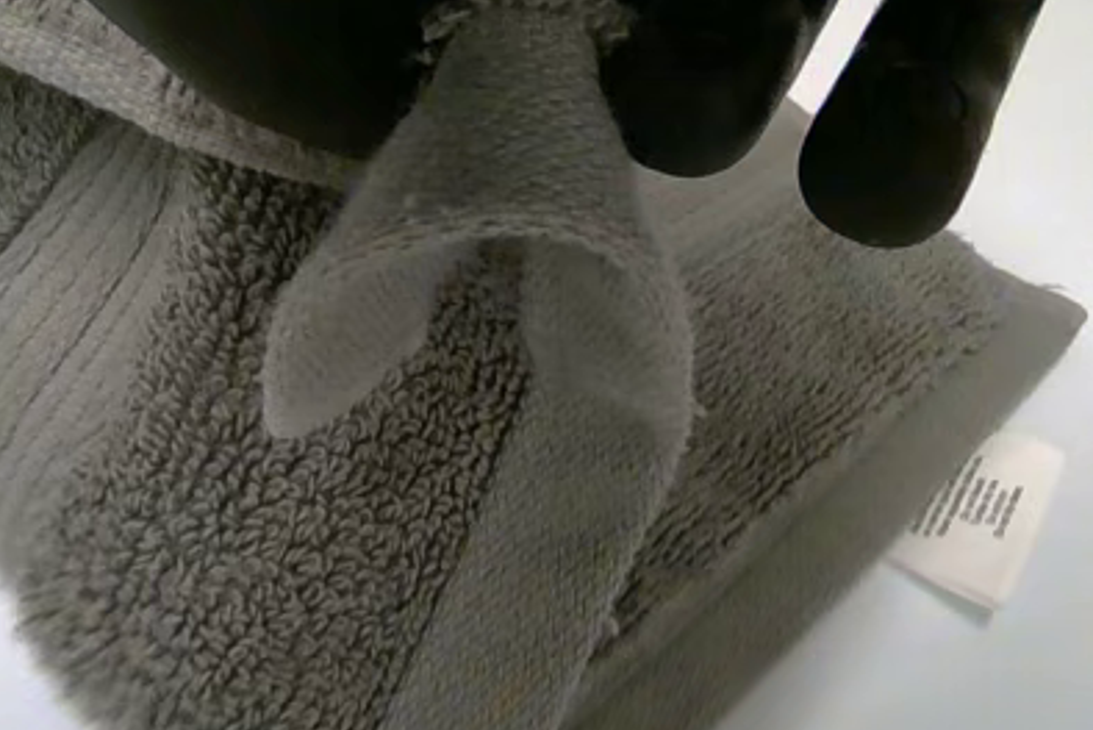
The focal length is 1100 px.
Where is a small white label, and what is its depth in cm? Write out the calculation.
Pixel: (980, 523)
Edges: (944, 488), (1034, 542)
Size in pixels = sqrt((1034 - 944)**2 + (542 - 488)**2) = 105 px
True size ~ 2.2 cm
Depth = focal length * true size / size in pixels = 1100 * 2.2 / 105 = 23.0 cm
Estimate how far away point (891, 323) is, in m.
0.251
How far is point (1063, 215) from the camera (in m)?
0.304
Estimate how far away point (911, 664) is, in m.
0.202
